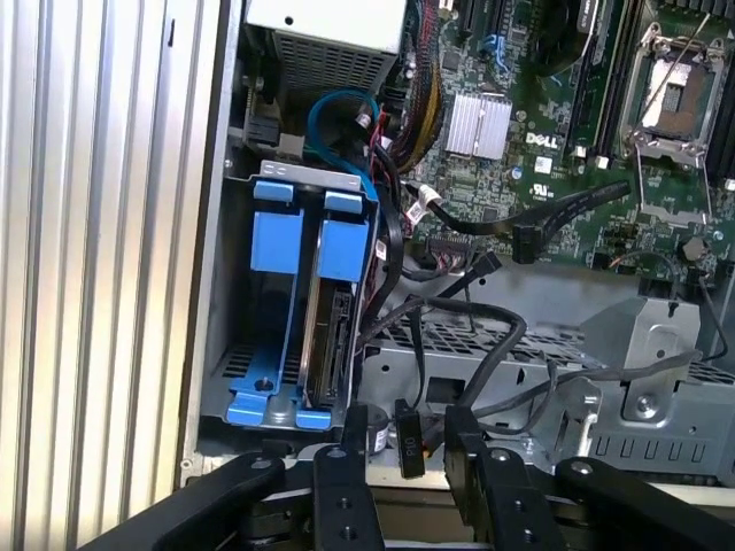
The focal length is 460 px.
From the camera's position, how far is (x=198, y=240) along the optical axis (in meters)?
0.19

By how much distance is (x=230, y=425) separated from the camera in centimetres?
21.2

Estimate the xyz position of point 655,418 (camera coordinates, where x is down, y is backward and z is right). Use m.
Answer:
(0.094, -0.307, 0.196)

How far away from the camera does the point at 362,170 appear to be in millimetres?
254

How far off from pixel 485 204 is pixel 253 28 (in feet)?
0.73

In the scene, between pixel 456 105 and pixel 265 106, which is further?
pixel 456 105

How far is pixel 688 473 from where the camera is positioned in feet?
1.04

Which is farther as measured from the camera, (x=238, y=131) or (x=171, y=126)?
(x=171, y=126)

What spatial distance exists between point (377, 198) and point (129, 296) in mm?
219

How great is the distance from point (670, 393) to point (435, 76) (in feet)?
0.85

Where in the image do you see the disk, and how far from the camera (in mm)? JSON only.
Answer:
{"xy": [329, 339], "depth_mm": 217}

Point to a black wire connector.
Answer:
[410, 442]

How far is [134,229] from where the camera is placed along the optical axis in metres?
0.34

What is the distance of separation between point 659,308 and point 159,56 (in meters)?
0.39

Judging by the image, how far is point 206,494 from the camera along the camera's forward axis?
0.305 ft

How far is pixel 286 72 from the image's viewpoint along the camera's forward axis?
9.20 inches

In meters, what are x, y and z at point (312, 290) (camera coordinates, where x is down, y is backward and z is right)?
(0.005, -0.215, -0.026)

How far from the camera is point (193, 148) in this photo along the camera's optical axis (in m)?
0.34

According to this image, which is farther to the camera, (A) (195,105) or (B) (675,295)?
(B) (675,295)
